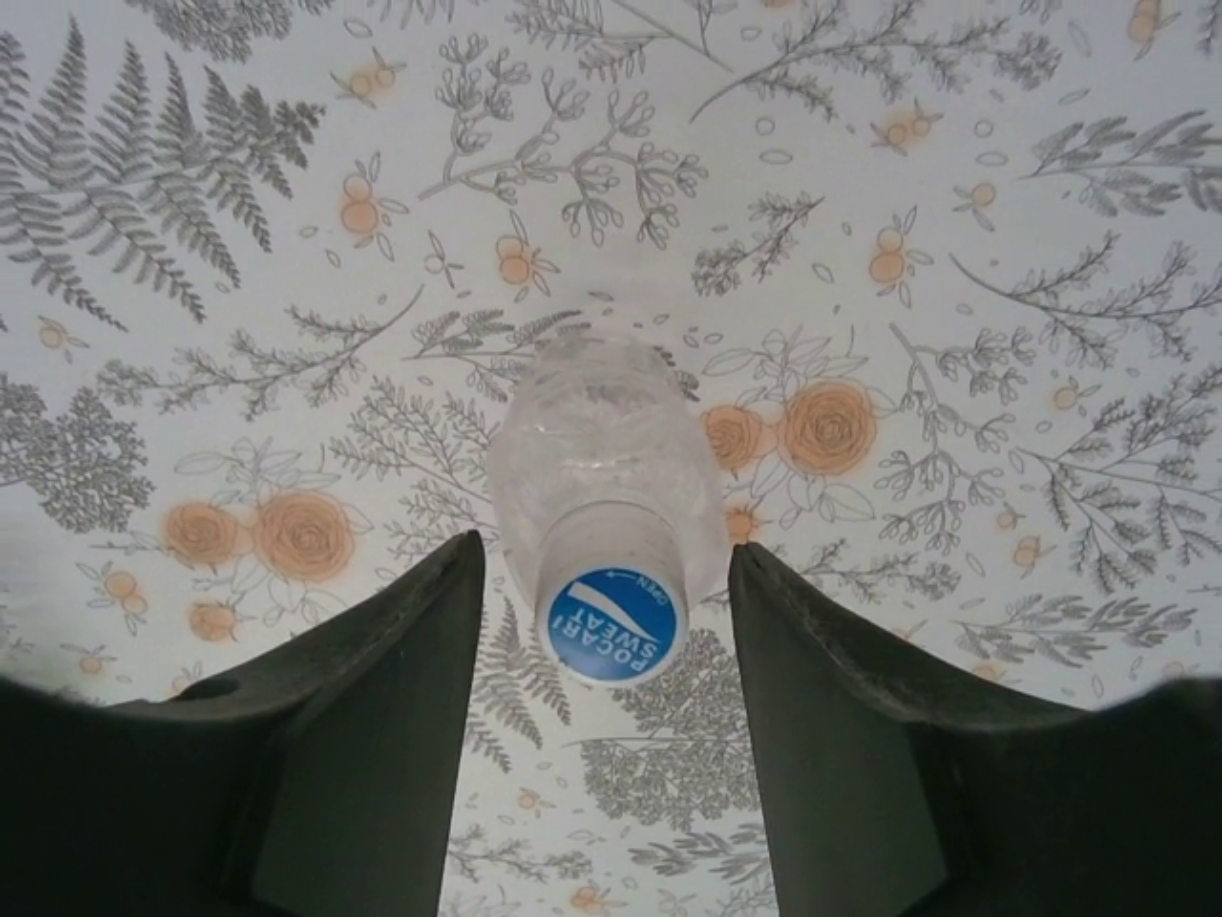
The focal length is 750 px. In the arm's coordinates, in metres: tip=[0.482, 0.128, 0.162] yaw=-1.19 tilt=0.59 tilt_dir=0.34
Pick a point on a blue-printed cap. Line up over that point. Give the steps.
Blue-printed cap: pixel (613, 621)
Spot straight below the gripper: (605, 552)
Error right in the image ≈ 0.001 m
Error up in the image ≈ -0.009 m
Image right, in the arm's axes = (cos(yaw), sin(yaw)) = (cos(-1.19), sin(-1.19)) = (0.372, -0.928)
Image up, in the arm's axes = (-sin(yaw), cos(yaw)) = (0.928, 0.372)
Move = error right × image right + error up × image up = 0.001 × (0.372, -0.928) + (-0.009) × (0.928, 0.372) = (-0.008, -0.004) m
New position = tip + move = (0.482, 0.128) + (-0.008, -0.004) = (0.474, 0.124) m
Distance to move = √((-0.008)² + (-0.004)²) = 0.009 m
Already lined up (within 0.02 m)? 0.009 < 0.02, so yes
